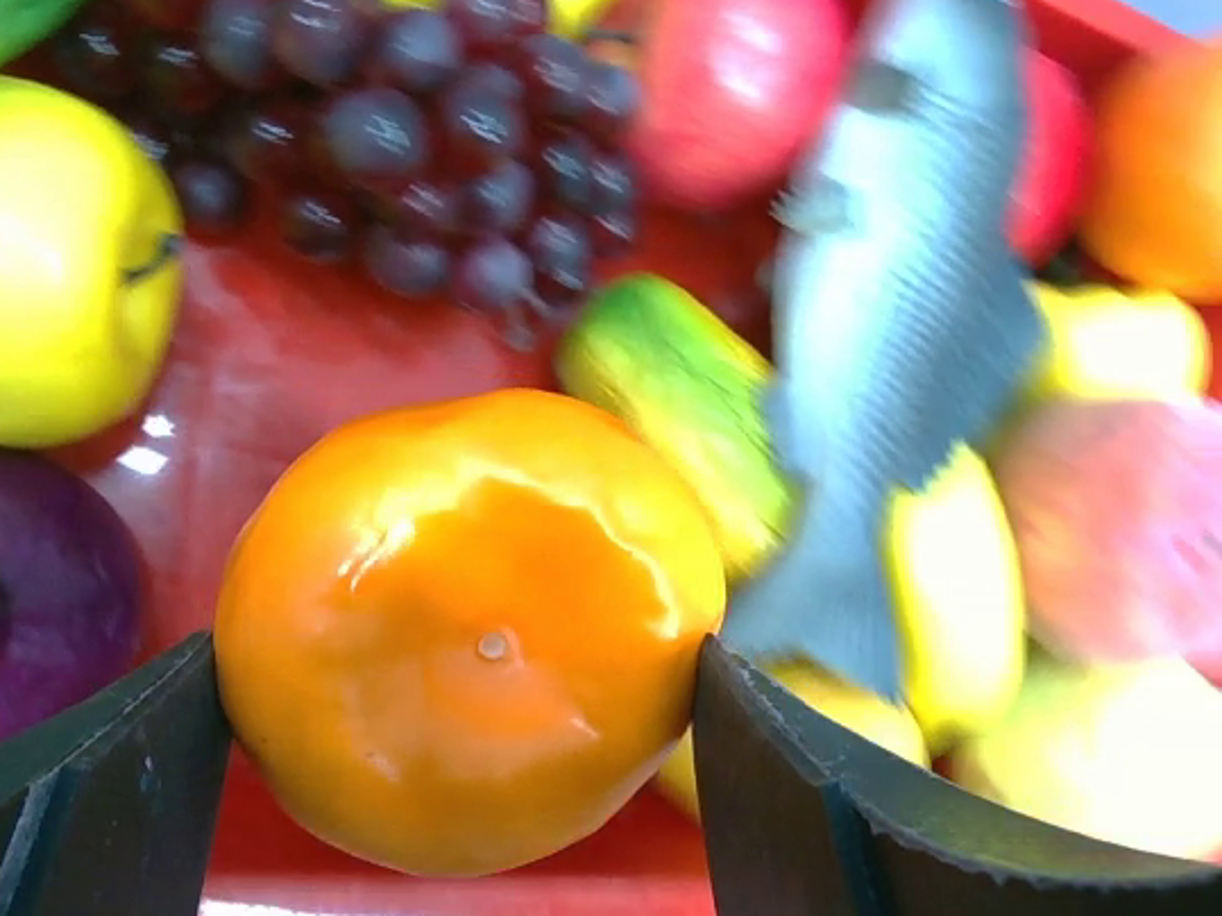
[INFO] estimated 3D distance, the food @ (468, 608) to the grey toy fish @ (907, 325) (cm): 17.1
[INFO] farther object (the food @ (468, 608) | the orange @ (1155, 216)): orange
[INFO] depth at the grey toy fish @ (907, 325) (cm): 23.6
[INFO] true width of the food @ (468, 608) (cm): 7.6
